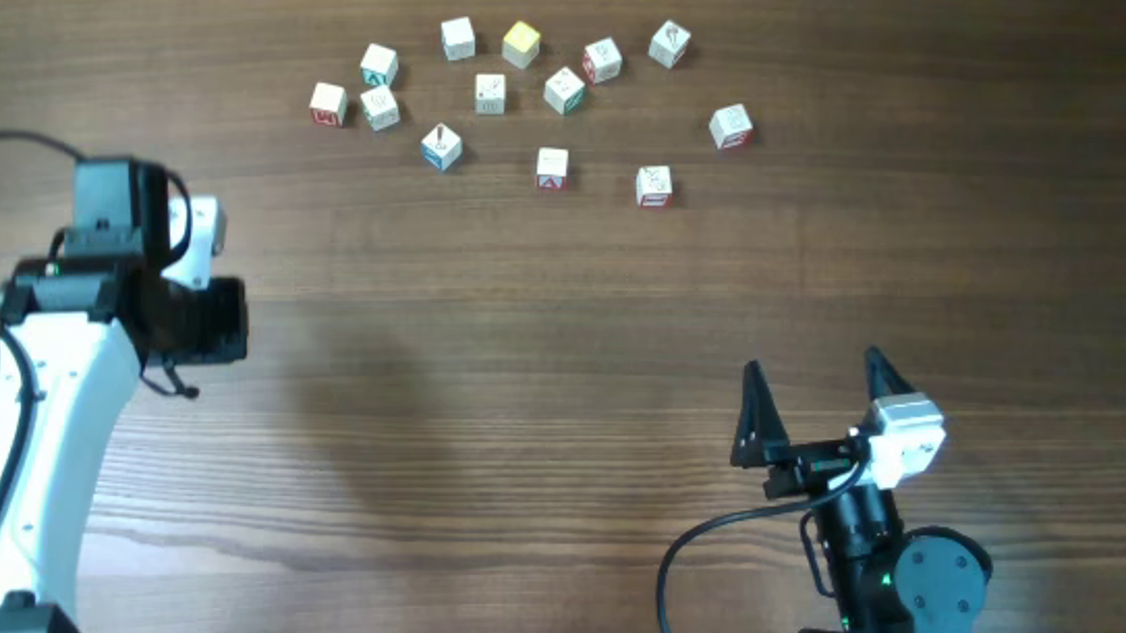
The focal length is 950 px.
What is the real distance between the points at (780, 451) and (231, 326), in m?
0.414
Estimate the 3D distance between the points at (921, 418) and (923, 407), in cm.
1.1
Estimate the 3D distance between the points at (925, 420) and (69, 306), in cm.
58.3
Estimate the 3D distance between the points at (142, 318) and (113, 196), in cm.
9.8
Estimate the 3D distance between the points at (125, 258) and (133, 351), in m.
0.055
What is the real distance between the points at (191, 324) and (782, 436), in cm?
43.1
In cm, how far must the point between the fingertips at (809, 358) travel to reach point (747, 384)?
5.5
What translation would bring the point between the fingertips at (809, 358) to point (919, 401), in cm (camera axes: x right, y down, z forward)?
6.7, 3.2, -3.7
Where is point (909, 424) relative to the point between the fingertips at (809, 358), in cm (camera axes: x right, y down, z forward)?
6.2, 4.9, -3.3
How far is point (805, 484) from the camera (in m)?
0.689
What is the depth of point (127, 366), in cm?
54.1
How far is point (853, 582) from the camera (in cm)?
66.1
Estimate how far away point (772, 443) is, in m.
0.673
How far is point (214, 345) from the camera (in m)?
0.721
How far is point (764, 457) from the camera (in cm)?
67.6
